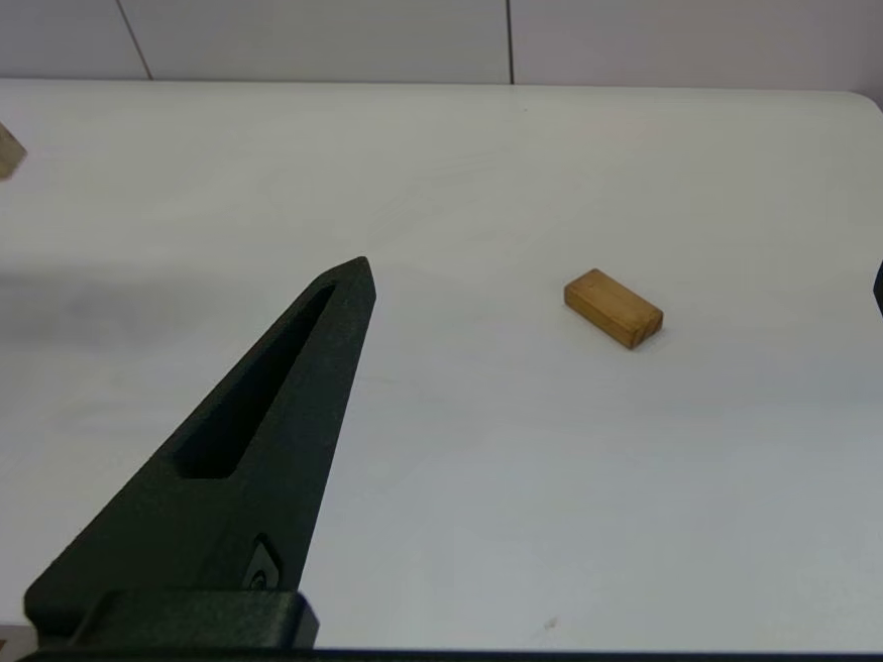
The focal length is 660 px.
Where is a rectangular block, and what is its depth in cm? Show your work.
Pixel: (613, 310)
Edges: (572, 281), (652, 335)
Apparent size = √((652 - 572)² + (335 - 281)²) = 97 px
Actual size ≈ 6.0 cm
Distance = focal length × actual size / apparent size = 660 × 6.0 / 97 = 40.8 cm
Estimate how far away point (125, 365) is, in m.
0.387
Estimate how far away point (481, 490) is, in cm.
32.8
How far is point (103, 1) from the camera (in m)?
0.621
